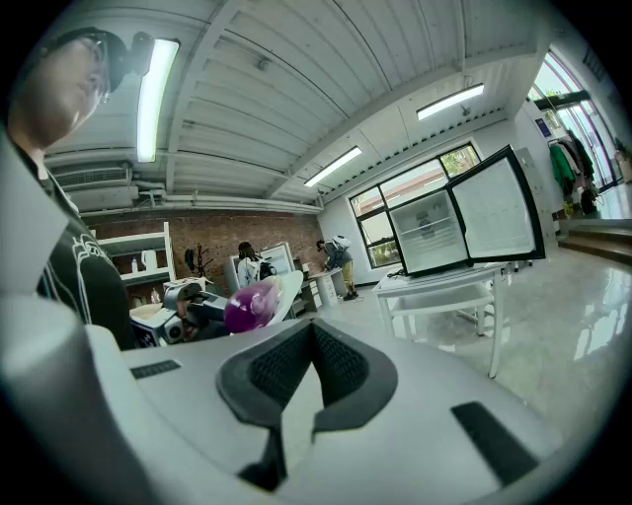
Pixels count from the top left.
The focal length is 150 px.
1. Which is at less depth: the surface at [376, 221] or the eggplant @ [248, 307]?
The eggplant @ [248, 307].
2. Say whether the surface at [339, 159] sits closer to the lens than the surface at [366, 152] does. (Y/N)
Y.
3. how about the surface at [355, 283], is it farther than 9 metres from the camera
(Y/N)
N.
